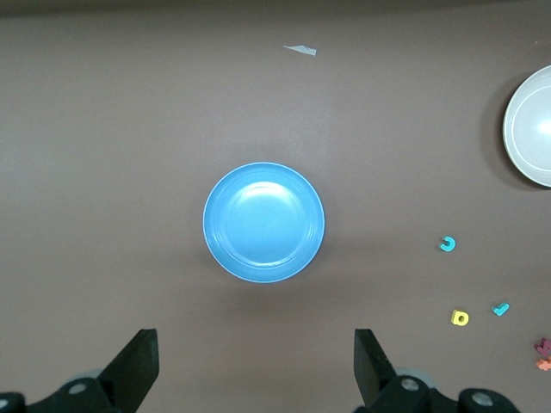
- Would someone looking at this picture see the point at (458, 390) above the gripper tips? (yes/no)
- no
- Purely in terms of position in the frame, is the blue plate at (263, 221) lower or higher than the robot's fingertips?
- higher
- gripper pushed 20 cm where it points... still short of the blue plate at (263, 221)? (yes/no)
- yes
